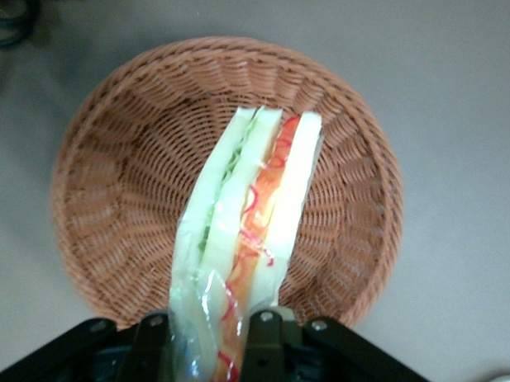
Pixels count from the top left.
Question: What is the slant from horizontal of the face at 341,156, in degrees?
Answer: About 59°

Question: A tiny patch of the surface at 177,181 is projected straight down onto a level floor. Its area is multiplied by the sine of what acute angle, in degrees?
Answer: About 85°

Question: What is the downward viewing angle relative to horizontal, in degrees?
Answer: About 77°

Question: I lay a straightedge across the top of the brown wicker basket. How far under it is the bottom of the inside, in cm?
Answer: About 4.7 cm

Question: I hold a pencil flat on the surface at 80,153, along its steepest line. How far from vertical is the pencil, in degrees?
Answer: About 31°

